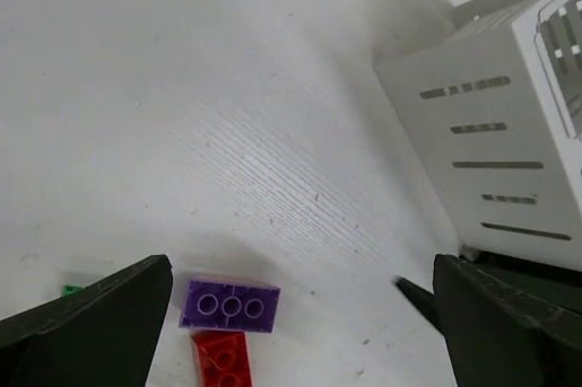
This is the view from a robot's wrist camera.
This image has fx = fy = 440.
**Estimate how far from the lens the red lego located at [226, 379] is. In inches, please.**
11.6 inches.

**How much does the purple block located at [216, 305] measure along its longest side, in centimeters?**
6.1 centimeters.

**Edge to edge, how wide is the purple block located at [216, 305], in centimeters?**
3.2 centimeters.

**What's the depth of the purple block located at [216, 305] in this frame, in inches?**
11.1 inches.

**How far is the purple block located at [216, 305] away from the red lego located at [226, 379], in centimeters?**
5.4 centimeters.

